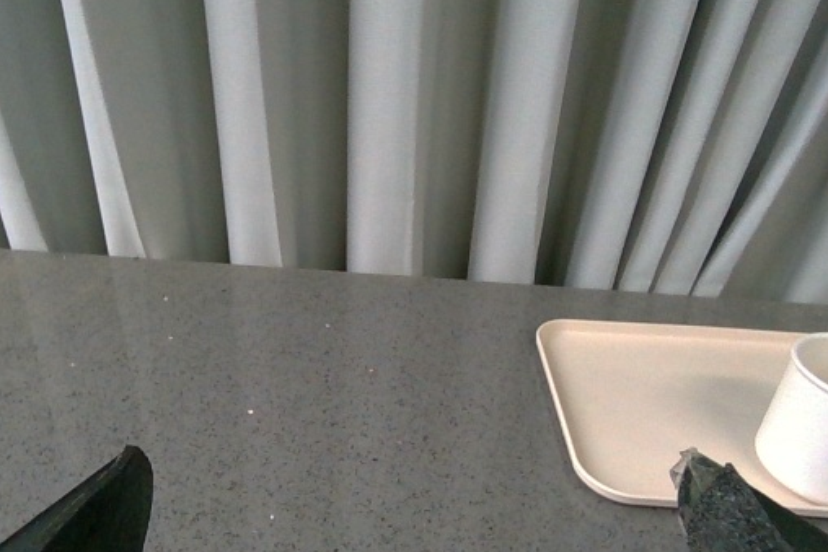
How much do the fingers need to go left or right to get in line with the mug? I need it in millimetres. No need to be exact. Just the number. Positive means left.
-285

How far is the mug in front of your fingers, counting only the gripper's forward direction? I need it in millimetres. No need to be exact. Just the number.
240

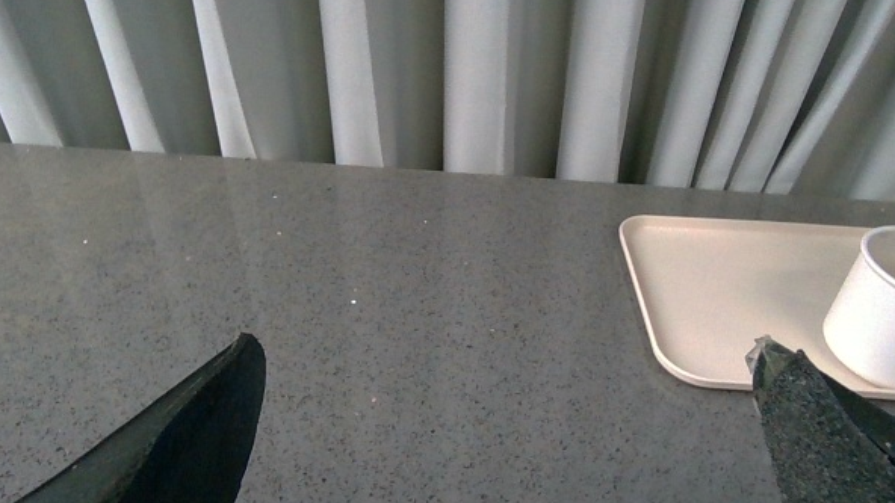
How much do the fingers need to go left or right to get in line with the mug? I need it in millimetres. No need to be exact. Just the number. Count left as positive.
-284

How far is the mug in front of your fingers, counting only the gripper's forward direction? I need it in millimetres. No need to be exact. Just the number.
240

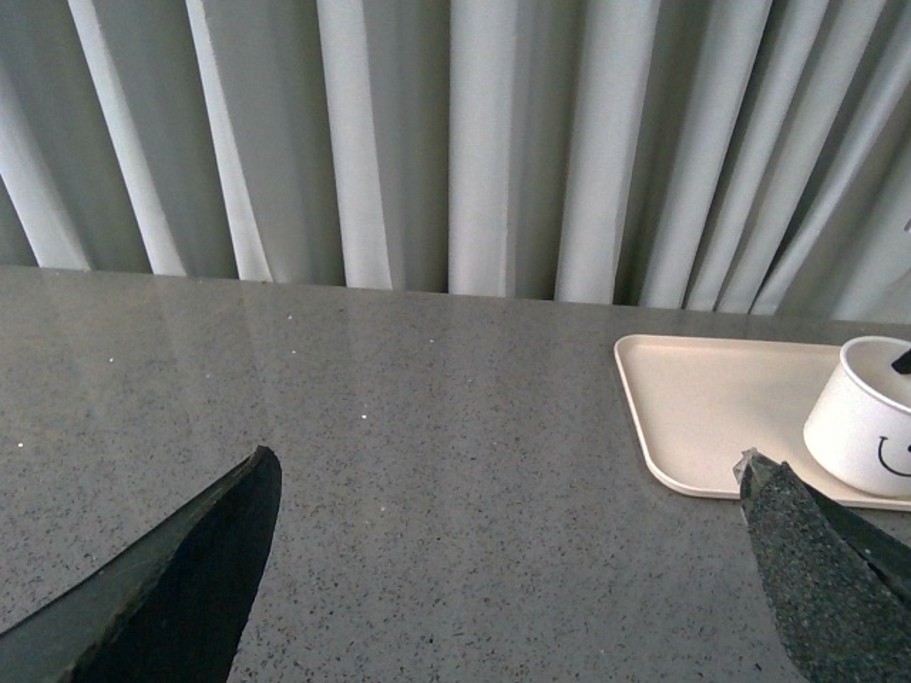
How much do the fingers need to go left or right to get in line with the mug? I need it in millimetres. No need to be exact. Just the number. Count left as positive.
-283

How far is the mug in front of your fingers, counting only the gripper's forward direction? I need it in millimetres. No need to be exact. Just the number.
240

